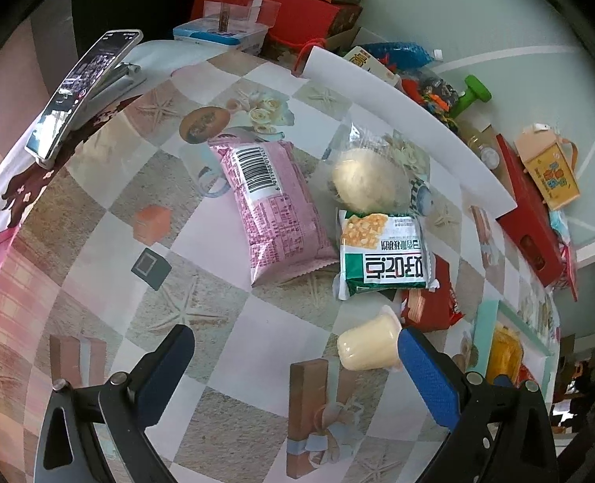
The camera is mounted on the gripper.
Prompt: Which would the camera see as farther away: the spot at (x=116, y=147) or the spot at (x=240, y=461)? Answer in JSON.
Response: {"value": "spot at (x=116, y=147)"}

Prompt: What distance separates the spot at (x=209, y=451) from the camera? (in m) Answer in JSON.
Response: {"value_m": 0.103}

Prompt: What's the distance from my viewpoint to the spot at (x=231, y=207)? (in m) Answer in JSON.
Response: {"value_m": 0.169}

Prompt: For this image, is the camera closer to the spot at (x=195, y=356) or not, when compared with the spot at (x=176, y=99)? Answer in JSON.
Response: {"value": true}

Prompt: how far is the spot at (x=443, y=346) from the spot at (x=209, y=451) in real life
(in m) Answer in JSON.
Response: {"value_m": 0.217}

